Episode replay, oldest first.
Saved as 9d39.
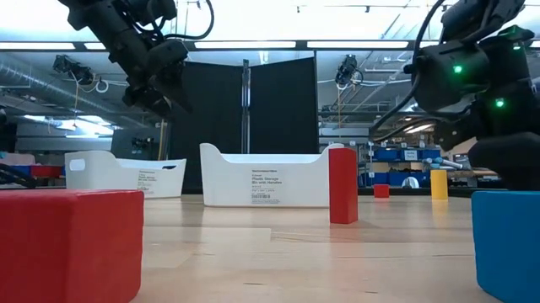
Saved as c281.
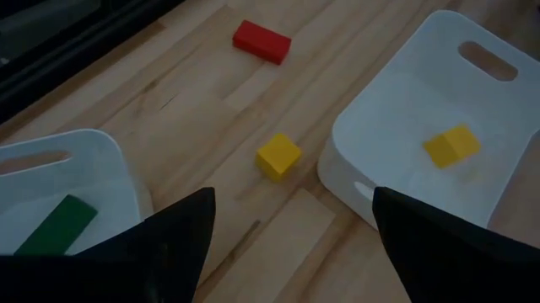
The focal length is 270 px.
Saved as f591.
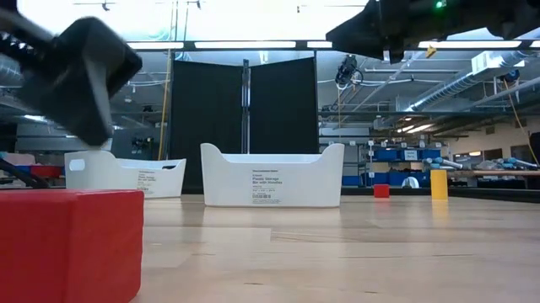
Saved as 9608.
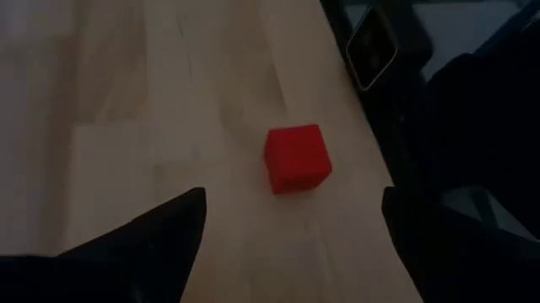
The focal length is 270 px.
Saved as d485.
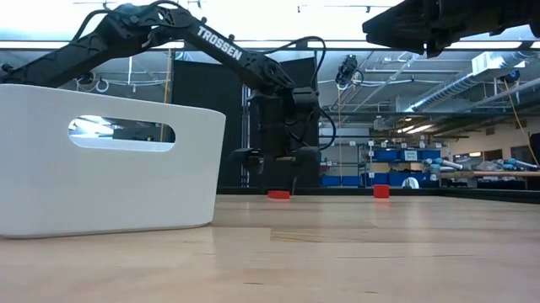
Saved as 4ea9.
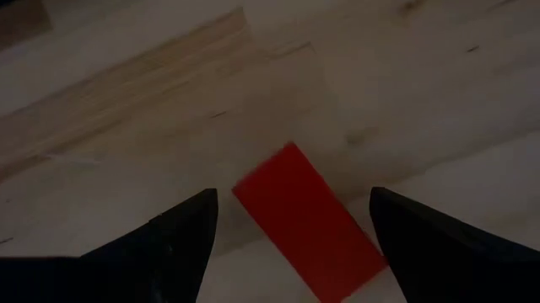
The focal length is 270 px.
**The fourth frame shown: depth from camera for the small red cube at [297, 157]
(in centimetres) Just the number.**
14.8

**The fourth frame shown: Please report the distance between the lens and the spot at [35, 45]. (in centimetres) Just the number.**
19.1

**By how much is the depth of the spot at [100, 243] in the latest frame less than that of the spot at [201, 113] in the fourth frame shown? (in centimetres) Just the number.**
6.6

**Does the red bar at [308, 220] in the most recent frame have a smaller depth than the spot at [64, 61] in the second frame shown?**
Yes

